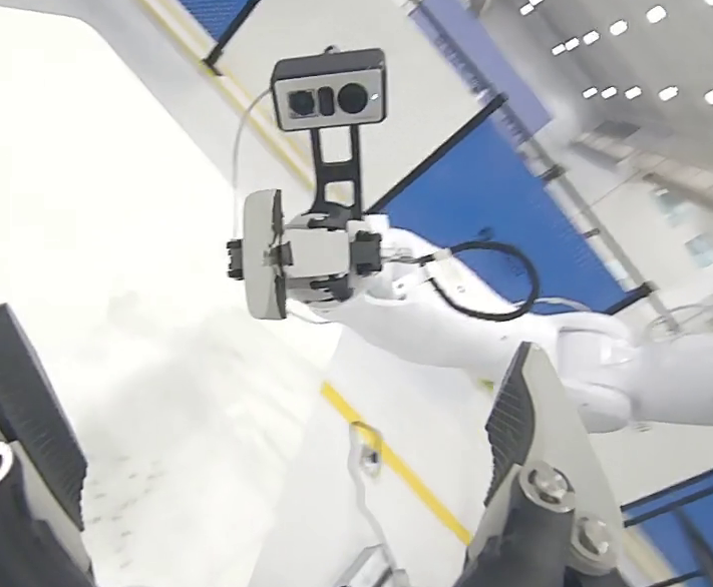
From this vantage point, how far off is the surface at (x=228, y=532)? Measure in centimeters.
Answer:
35.7
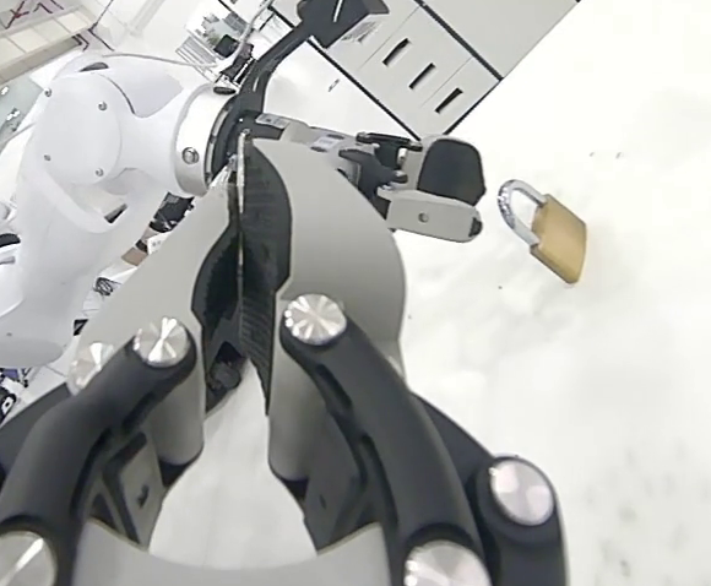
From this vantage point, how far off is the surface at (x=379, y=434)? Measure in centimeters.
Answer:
8.0
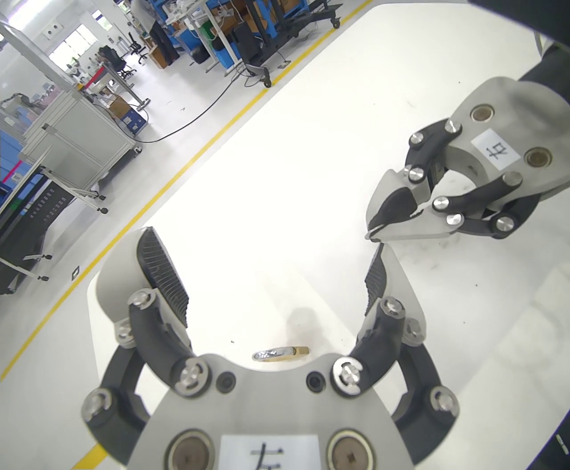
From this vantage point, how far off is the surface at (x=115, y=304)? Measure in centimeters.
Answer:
7.9
